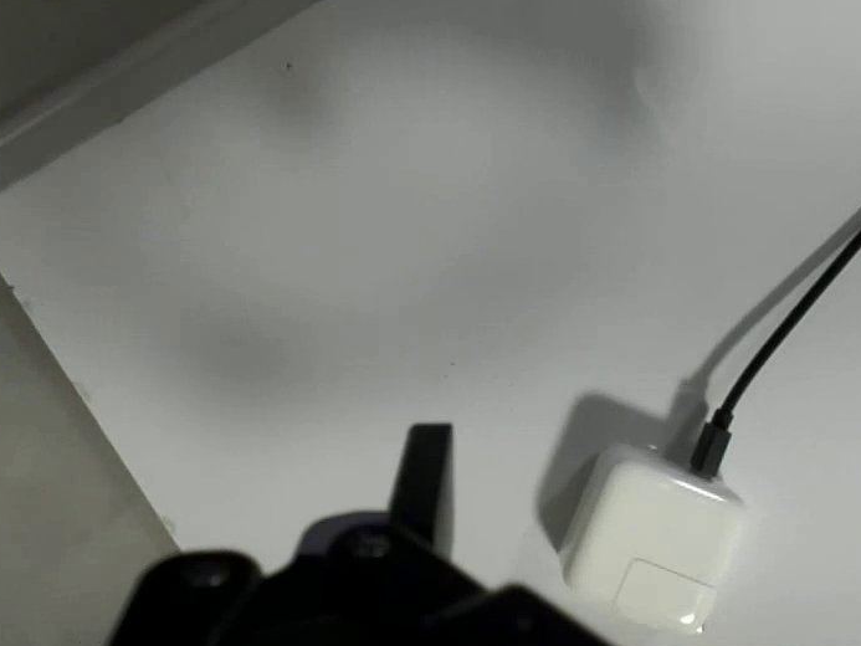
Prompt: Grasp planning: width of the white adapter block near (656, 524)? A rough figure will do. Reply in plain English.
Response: The width of the white adapter block near (656, 524) is 5 centimetres.

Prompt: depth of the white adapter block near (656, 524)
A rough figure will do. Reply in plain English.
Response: From the lens, the white adapter block near (656, 524) is about 26 centimetres away.

